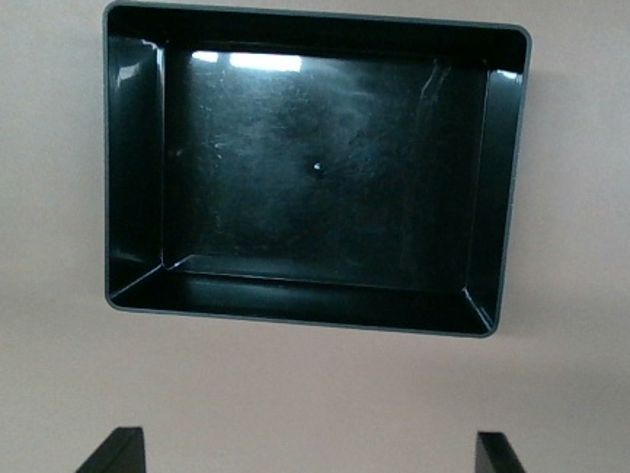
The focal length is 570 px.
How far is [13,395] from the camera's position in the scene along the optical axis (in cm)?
61.0

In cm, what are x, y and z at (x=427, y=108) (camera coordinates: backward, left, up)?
(-51.8, -10.4, 11.9)

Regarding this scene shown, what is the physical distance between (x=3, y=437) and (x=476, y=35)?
619 millimetres

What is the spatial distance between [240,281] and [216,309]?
73mm

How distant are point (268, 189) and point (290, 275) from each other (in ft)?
0.28

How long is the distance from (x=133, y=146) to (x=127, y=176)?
2.8 cm

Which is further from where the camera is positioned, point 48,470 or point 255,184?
point 48,470

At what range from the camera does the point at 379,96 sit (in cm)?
52.1

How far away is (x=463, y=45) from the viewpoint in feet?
1.54

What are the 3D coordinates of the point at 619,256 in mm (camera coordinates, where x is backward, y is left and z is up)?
(-519, -291, -20)

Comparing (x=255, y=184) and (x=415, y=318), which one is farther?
(x=255, y=184)

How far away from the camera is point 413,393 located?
56.3 centimetres

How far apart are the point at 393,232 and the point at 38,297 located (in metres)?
0.37

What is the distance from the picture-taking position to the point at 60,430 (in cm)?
61.0

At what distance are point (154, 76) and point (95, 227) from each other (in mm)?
161

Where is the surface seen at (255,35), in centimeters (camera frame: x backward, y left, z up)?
(-50.2, 5.2, 17.7)

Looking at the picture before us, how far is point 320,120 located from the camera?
0.53 m

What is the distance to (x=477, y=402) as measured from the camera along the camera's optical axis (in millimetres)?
557

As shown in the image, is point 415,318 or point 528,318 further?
point 528,318

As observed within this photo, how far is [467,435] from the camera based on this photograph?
0.56m

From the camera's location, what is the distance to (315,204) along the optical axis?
54.5 cm

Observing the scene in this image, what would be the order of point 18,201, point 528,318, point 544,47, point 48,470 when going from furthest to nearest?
point 48,470
point 18,201
point 528,318
point 544,47

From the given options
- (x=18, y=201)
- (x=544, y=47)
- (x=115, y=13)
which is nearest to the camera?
(x=115, y=13)
